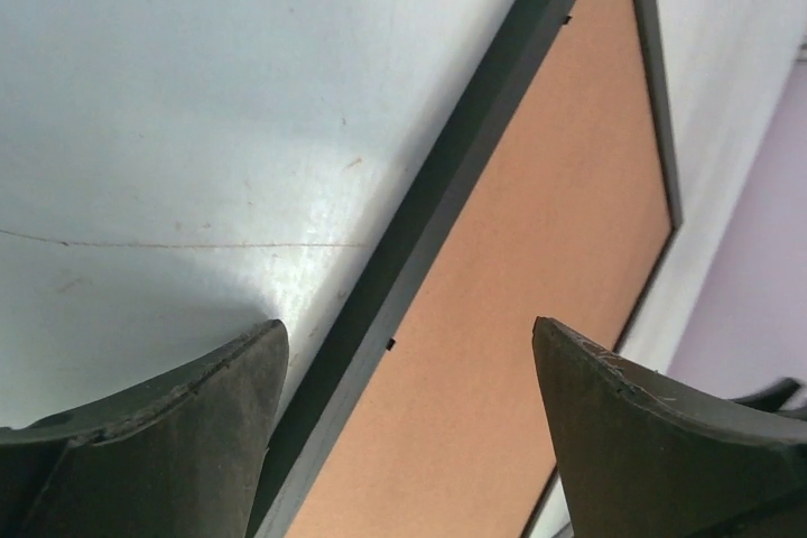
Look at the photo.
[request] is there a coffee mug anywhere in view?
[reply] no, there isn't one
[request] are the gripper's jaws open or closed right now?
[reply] they're open
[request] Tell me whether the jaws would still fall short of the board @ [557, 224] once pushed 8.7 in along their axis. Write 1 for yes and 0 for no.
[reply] 0
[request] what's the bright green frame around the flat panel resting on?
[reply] the frame is dark grey or black, not bright green; it's on a whitish surface
